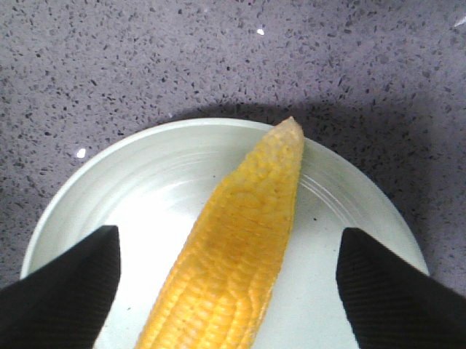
The planar move that aligns the end effector with the corn cob located at (211, 305) is 0.008m to the left and 0.032m down.
The remaining forward travel before the fingers are even with the bare white plate located at (149, 185) is 0.066m.
The camera sees the corn cob located at (211, 305) at a depth of 0.144m.
With respect to the fingers, the bare white plate located at (149, 185) is located on the left.
